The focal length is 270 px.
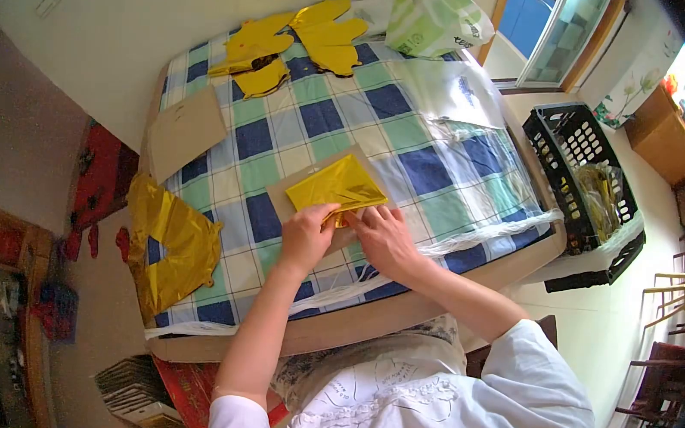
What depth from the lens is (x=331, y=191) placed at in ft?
1.504

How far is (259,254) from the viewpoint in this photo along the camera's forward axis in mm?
435

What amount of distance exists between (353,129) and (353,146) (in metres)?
0.041

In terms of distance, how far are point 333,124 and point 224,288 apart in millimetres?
373

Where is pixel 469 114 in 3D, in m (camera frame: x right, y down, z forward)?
(0.288, -0.224, 0.517)

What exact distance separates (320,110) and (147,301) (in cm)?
54.1

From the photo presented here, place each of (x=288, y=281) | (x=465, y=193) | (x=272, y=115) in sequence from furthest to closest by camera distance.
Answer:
(x=272, y=115) > (x=465, y=193) > (x=288, y=281)

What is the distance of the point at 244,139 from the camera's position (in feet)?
1.670

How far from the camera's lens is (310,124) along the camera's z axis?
51.2 centimetres

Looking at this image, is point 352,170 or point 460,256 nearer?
point 460,256

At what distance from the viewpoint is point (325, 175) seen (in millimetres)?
473

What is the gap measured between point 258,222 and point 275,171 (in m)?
0.101

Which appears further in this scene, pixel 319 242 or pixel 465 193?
pixel 465 193

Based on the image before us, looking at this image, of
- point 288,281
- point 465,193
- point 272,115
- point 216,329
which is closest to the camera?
point 288,281

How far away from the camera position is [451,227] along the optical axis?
1.421 feet

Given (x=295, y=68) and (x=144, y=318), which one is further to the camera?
(x=295, y=68)

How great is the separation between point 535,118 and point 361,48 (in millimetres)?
474

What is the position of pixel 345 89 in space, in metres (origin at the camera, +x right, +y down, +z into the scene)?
(0.011, -0.273, 0.537)

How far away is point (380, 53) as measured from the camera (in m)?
0.572

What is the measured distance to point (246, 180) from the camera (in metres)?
0.479

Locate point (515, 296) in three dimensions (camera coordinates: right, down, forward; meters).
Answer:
(0.891, 0.402, 1.089)

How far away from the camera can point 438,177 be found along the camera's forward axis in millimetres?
463

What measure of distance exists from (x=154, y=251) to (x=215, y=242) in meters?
0.157
